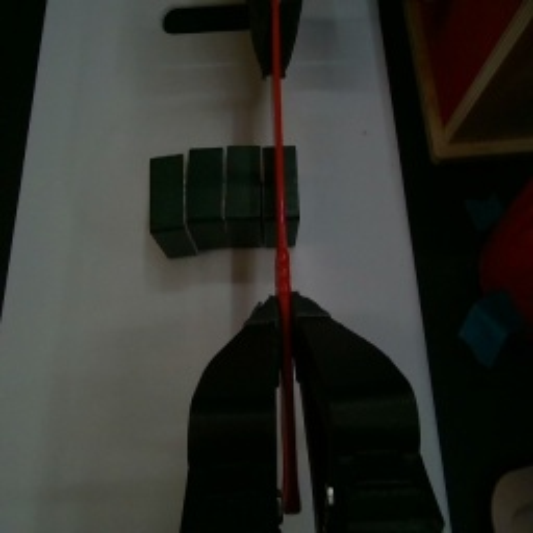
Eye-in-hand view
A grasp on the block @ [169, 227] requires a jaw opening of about 2.1 cm.
